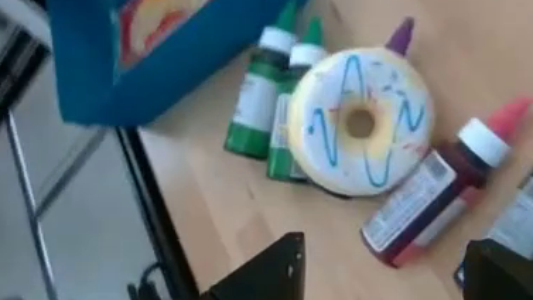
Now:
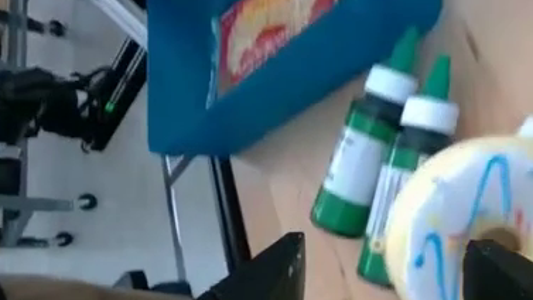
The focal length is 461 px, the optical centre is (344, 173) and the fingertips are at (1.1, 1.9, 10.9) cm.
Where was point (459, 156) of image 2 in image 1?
[330, 59]
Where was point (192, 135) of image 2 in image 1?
[102, 108]
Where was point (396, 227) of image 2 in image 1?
[293, 114]
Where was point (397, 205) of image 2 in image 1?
[293, 100]
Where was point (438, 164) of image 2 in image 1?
[318, 66]
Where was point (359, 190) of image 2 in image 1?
[262, 120]
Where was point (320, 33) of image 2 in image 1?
[216, 10]
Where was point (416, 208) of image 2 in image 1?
[305, 95]
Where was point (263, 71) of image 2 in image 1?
[167, 46]
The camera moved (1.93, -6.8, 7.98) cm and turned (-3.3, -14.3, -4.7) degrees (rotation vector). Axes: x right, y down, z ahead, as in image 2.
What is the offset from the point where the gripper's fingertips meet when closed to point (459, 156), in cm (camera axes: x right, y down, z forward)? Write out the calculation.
Match in image 1: (330, 59)
Lens distortion: small
With the camera's turn undone = (330, 59) rotated by (3.3, 14.3, 4.7) degrees = (458, 31)
Shift in y = 31 - 156 = -125 px
Pixels from centre = 31 - 173 = -142 px
Depth = (focal length · move down - pixels from centre · move ahead) / shift = (461 · (-6.8) - (-142) · 7.98) / (-125) = (-3134.8 - (-1133.16)) / (-125) = -2001.64 / (-125) = 16.0 cm
Right of the camera = (x - centre x) · depth / focal length = (459 - 344) · 16.0 / 461 = 4.0 cm
Down from the camera = (y - centre y) · depth / focal length = (156 - 173) · 16.0 / 461 = -0.6 cm
Offset = (right, down, depth) - fingertips = (4.0, -0.6, 16.0) - (1.1, 1.9, 10.9) = (2.9, -2.5, 5.1) cm
Between the fingers? no
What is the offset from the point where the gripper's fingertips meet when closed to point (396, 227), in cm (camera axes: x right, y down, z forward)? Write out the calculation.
Match in image 1: (293, 114)
Lens distortion: small
With the camera's turn undone = (293, 114) rotated by (3.3, 14.3, 4.7) degrees = (415, 87)
Shift in y = 87 - 227 = -140 px
Pixels from centre = 87 - 173 = -86 px
Depth = (focal length · move down - pixels from centre · move ahead) / shift = (461 · (-6.8) - (-86) · 7.98) / (-140) = (-3134.8 - (-686.28)) / (-140) = -2448.52 / (-140) = 17.5 cm
Right of the camera = (x - centre x) · depth / focal length = (396 - 344) · 17.5 / 461 = 2.0 cm
Down from the camera = (y - centre y) · depth / focal length = (227 - 173) · 17.5 / 461 = 2.0 cm
Offset = (right, down, depth) - fingertips = (2.0, 2.0, 17.5) - (1.1, 1.9, 10.9) = (0.9, 0.1, 6.6) cm
Between the fingers? no
